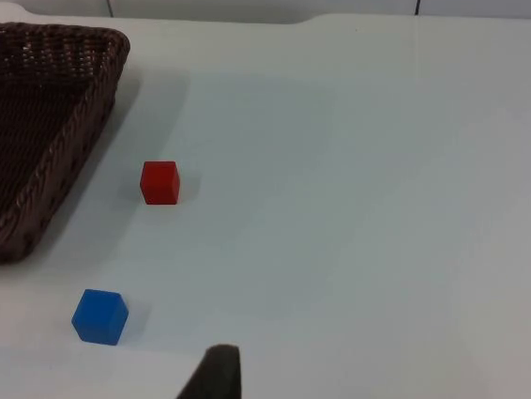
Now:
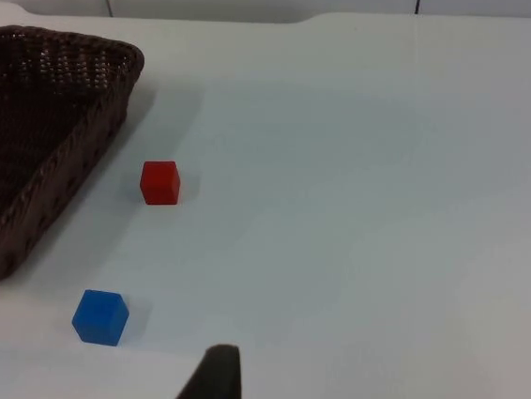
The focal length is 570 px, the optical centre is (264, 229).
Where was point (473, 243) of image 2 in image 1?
[472, 245]
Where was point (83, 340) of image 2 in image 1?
[82, 339]
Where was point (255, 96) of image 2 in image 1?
[255, 96]
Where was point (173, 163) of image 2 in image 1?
[173, 163]
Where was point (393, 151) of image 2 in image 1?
[393, 152]
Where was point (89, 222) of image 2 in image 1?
[89, 222]
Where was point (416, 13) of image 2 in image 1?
[416, 14]
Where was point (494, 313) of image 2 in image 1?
[493, 314]
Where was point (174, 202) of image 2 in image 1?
[174, 202]
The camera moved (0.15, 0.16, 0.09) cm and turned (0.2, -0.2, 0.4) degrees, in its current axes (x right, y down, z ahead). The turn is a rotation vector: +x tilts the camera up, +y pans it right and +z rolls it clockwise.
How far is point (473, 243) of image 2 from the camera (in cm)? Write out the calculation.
In image 1: (472, 245)
Lens distortion: small
Without the rotation = (472, 245) rotated by (-0.2, 0.2, -0.4) degrees = (474, 246)
Shift in y = 246 - 243 = 3 px, too small to triangulate
Depth by eye ≈ 49.2 cm
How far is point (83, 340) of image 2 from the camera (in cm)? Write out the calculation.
In image 1: (82, 339)
Lens distortion: small
Without the rotation = (82, 339) rotated by (-0.2, 0.2, -0.4) degrees = (85, 342)
Shift in x = 85 - 83 = 2 px, too small to triangulate
Depth by eye ≈ 44.2 cm
